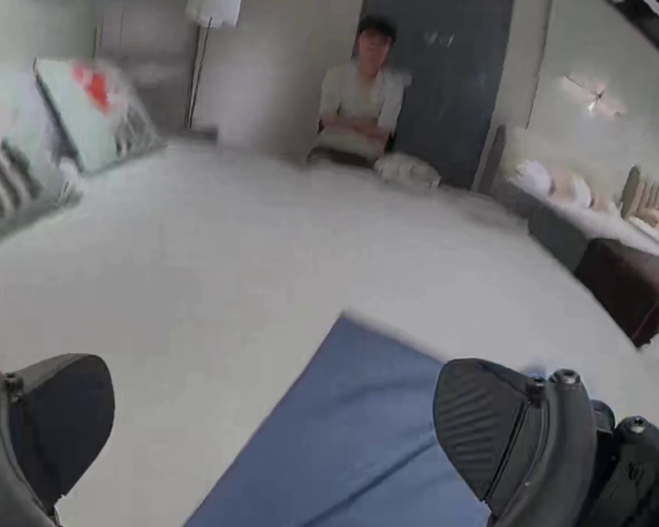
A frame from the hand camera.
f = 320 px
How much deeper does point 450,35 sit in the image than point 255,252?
1.61 m
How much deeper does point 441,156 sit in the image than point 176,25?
1.15 m
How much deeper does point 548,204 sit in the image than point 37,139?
1.60 m
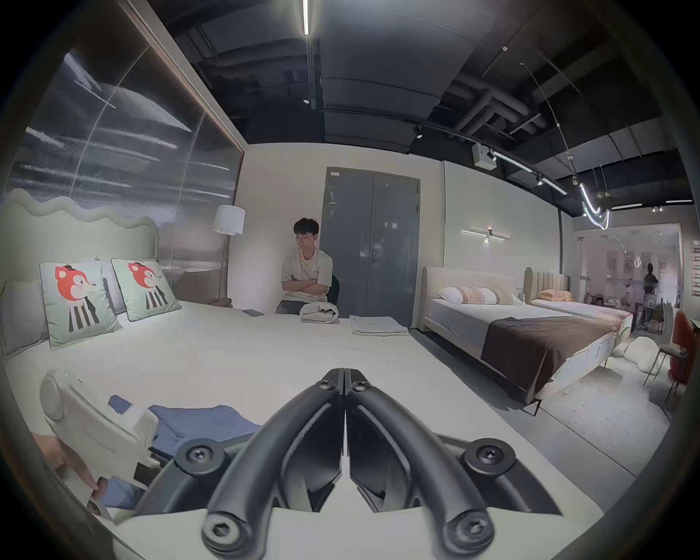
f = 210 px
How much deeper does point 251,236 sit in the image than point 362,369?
2.04 m
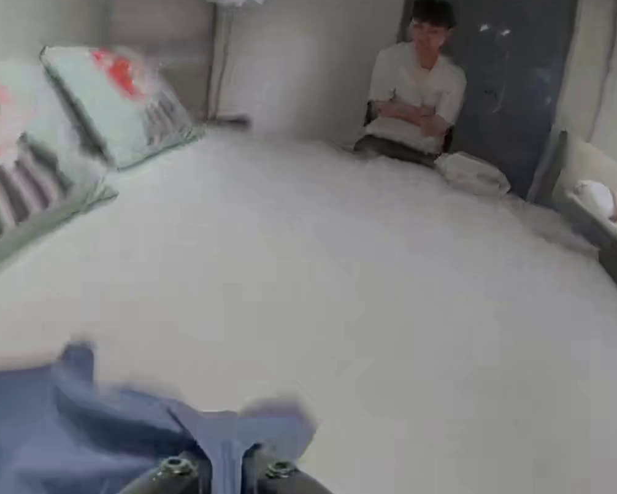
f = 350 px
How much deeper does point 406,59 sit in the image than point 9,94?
1.01 m
